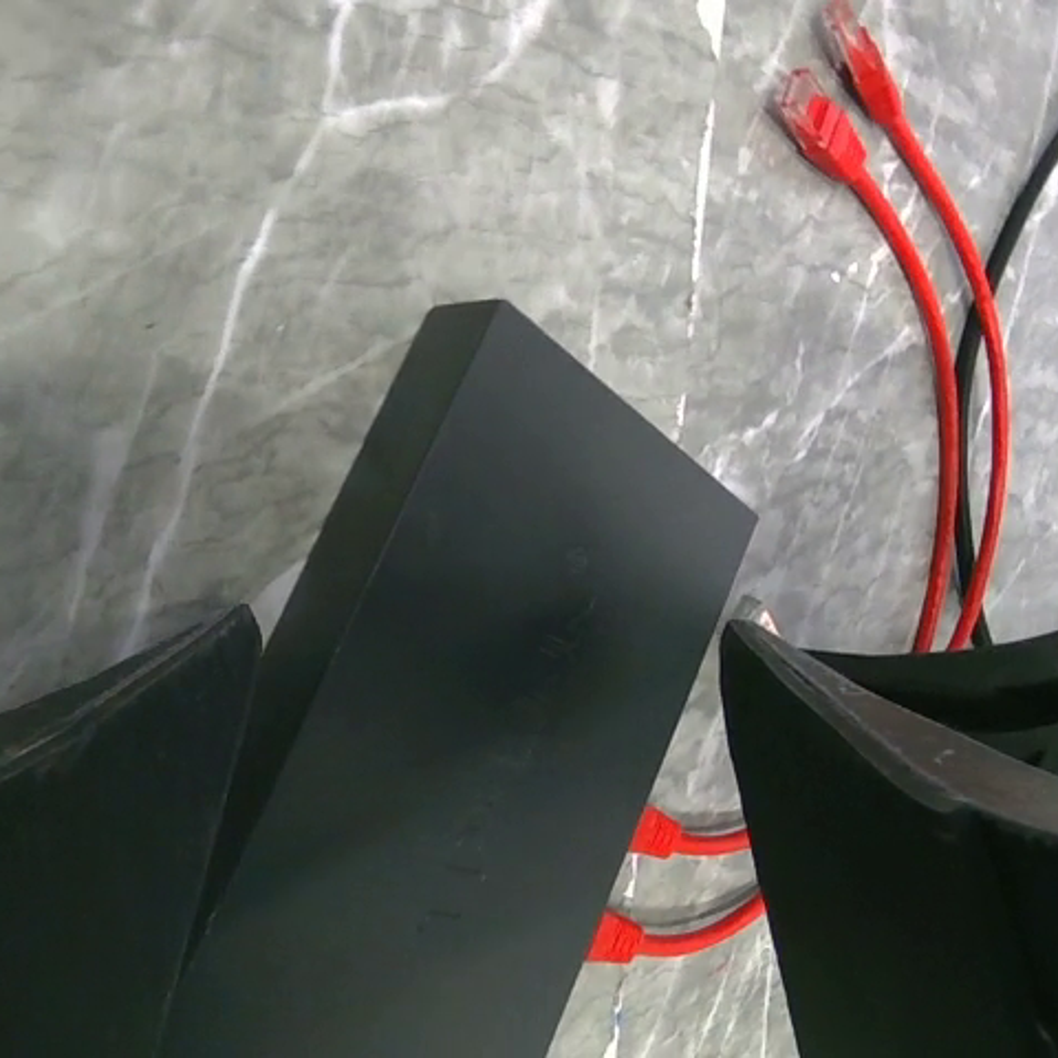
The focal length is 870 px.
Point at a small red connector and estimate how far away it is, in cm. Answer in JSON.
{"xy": [818, 126], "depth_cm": 24.4}
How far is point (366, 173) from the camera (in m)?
0.171
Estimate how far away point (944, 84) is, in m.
0.304
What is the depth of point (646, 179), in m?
0.219
